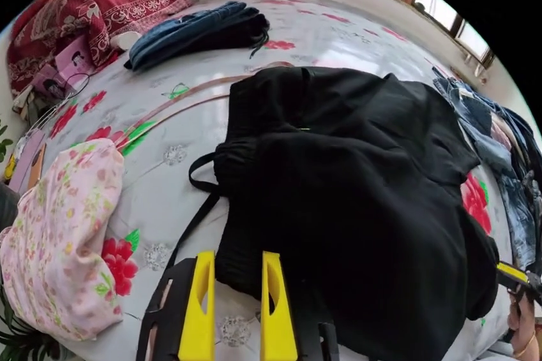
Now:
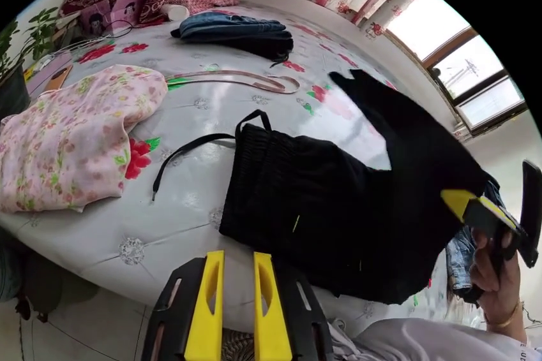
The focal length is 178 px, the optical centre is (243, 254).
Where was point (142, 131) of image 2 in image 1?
[118, 225]
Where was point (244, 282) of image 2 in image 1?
out of view
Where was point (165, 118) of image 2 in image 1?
[136, 196]
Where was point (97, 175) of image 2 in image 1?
[88, 314]
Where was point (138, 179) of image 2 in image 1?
[132, 294]
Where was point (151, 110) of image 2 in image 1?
[111, 203]
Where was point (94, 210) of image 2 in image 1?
[106, 334]
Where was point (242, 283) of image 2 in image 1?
out of view
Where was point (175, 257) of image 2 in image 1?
out of view
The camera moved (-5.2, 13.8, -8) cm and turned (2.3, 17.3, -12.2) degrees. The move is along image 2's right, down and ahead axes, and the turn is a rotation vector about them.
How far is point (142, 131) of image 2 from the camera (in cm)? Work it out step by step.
In image 1: (118, 225)
Lens distortion: too large to triangulate
Depth ~ 24.4 cm
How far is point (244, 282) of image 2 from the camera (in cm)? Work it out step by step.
In image 1: out of view, so can't triangulate
Depth ~ 24.6 cm
